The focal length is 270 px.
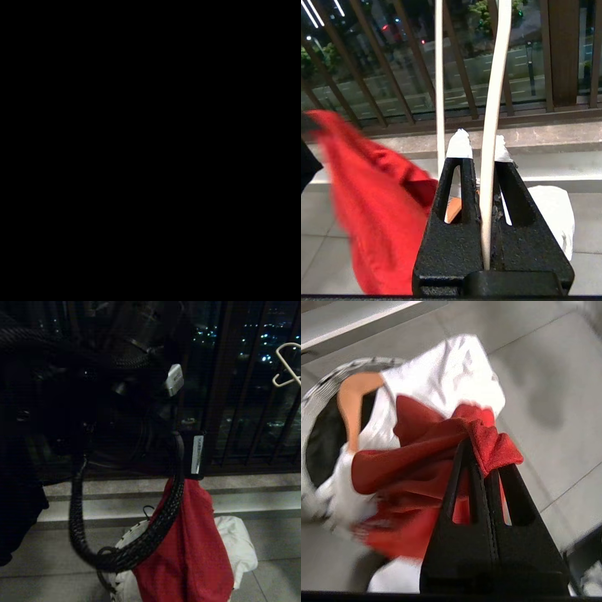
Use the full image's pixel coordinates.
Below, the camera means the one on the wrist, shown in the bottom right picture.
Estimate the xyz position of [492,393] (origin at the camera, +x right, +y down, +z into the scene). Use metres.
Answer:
(0.086, -0.121, 0.563)

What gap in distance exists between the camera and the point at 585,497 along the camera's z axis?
3.540 ft

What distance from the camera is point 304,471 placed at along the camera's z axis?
53.2cm

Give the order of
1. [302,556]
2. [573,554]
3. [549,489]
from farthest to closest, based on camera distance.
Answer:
[549,489]
[302,556]
[573,554]

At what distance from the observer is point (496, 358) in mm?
1057

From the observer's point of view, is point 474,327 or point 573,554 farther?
point 474,327

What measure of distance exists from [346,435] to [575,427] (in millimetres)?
917

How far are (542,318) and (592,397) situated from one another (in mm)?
401

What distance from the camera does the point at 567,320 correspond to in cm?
120.8

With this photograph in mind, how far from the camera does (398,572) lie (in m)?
0.61

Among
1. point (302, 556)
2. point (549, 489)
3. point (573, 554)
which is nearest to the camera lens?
point (573, 554)

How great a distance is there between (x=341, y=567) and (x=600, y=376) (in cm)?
125.9

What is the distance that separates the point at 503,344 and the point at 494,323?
0.09m

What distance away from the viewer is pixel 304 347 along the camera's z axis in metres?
0.76

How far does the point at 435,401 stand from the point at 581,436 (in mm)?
808

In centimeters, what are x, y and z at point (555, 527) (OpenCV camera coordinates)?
(39.2, 28.5, 101.9)

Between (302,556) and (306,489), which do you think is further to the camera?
(302,556)

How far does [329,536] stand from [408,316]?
2.432 feet

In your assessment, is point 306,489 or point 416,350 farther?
point 416,350

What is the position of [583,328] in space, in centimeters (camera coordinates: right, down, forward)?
(59.8, -55.6, 122.4)

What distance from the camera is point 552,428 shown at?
3.561ft

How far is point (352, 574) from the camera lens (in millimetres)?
783

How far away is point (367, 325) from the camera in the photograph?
0.85m
